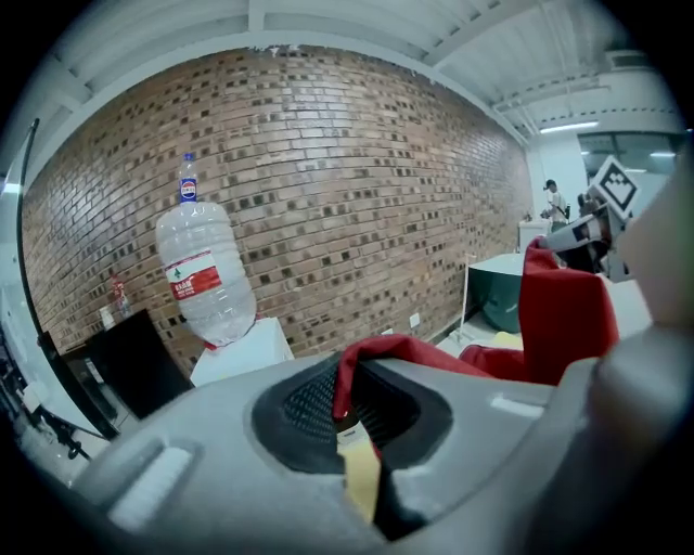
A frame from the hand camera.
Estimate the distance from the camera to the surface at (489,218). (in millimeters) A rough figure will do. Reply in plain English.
It's roughly 1431 millimeters from the lens.
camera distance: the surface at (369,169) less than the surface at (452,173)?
Yep
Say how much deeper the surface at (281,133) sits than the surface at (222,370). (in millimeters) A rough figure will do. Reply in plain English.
251 millimeters more distance.
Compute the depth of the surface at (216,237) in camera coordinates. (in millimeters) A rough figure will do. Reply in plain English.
Roughly 399 millimeters.
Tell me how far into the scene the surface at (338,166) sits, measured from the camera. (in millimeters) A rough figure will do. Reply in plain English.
The surface at (338,166) sits about 773 millimeters away.
